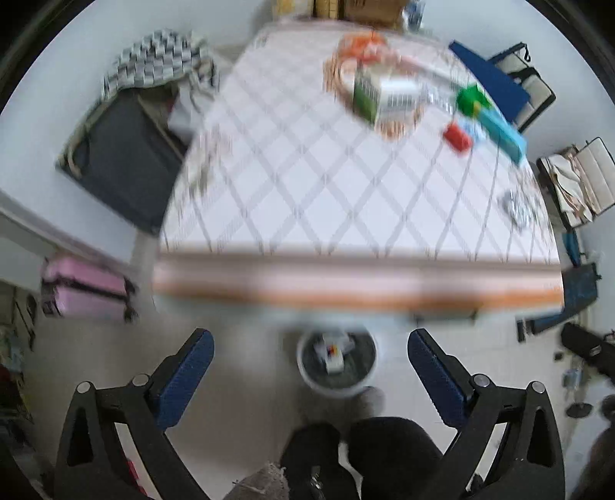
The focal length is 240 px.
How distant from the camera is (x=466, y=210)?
0.940 ft

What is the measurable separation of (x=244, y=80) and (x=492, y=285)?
604 millimetres

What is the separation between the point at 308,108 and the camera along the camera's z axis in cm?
35.1

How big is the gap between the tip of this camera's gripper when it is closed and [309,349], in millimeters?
693

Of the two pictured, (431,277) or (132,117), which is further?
(132,117)

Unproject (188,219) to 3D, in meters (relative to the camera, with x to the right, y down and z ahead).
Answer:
(-0.168, -0.056, 0.291)

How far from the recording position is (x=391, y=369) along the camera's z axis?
2.815 ft

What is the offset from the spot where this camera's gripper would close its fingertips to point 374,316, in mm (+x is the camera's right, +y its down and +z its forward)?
(68, 26, 110)

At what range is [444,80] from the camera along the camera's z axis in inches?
14.01

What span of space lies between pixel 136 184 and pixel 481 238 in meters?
1.172

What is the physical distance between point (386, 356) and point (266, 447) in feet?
2.069

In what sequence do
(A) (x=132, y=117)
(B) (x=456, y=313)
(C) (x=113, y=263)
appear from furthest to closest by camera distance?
1. (C) (x=113, y=263)
2. (A) (x=132, y=117)
3. (B) (x=456, y=313)

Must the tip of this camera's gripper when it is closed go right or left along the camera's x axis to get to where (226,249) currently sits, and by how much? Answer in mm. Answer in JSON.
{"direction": "left", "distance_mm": 101}

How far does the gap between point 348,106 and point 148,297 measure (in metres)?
1.106

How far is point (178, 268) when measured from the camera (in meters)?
0.261

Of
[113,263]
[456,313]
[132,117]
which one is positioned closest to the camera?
[456,313]

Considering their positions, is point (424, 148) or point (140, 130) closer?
point (424, 148)

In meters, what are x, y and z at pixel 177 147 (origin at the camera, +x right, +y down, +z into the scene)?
(-0.652, -0.547, 0.927)

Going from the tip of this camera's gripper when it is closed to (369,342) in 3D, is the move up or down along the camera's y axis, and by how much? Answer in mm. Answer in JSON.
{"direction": "down", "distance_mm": 215}

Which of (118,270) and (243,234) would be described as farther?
(118,270)

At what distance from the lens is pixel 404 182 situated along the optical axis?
0.980ft

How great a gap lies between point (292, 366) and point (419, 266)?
727mm

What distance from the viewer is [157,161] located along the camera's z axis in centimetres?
85.3

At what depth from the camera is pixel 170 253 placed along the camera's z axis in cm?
27.1

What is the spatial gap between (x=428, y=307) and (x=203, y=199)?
32.3 cm

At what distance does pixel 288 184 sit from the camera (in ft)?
0.988

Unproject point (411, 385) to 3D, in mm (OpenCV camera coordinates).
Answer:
(424, 528, 831)
